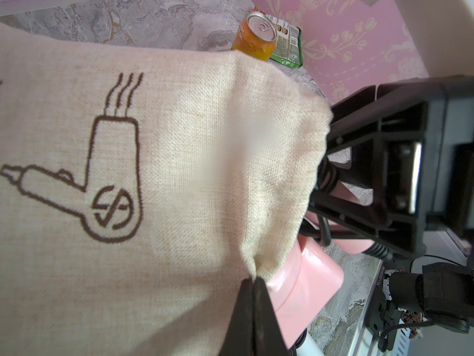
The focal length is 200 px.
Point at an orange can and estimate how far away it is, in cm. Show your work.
Pixel: (254, 41)
Opposite edges: (238, 28), (275, 41)
Size in pixels = √((275 − 238)² + (41 − 28)²) = 39 px
Real size ≈ 6.1 cm
Depth = focal length × real size ÷ size in pixels = 200 × 6.1 ÷ 39 = 31.3 cm
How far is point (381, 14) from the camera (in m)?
0.43
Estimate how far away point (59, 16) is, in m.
0.30
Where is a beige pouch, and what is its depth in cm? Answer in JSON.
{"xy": [146, 157], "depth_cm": 9.0}
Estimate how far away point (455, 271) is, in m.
0.32
